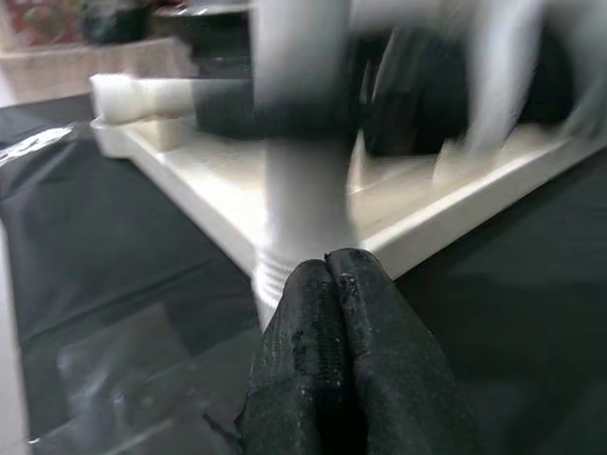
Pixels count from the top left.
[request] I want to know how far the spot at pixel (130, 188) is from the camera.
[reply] 30.9 cm
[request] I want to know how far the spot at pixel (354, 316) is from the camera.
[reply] 6.8 cm
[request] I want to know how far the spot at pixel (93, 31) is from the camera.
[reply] 88.3 cm
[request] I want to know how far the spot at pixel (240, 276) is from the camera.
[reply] 22.5 cm
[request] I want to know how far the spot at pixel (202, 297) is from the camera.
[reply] 21.2 cm
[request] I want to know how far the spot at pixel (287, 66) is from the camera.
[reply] 10.7 cm
